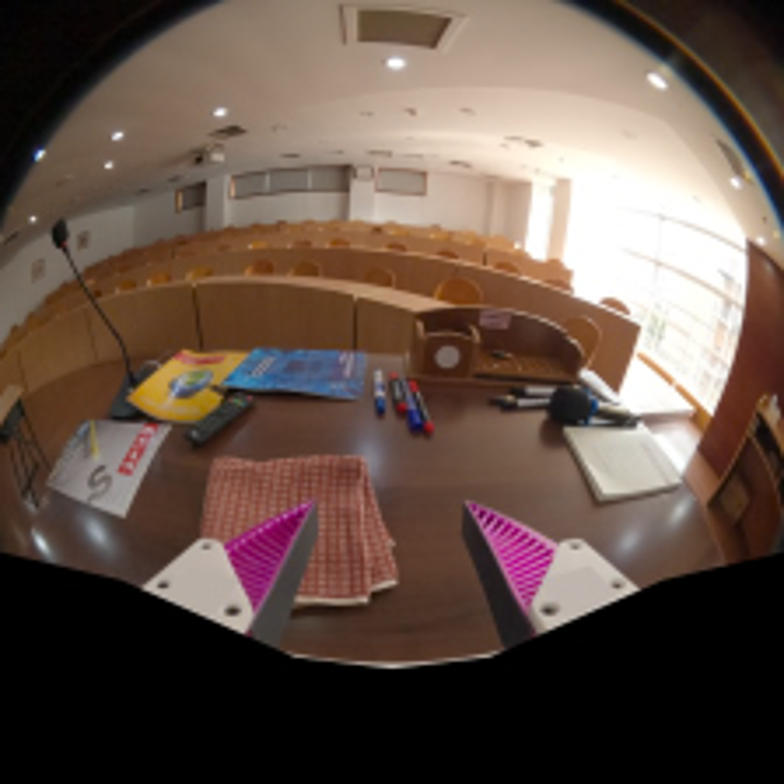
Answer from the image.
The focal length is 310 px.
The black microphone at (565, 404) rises 6.4 cm from the table.
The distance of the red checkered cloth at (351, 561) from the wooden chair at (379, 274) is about 248.3 cm.
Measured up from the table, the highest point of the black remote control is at 1.8 cm.
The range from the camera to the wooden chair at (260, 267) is 288.3 cm.
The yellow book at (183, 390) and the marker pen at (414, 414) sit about 46.5 cm from each other.
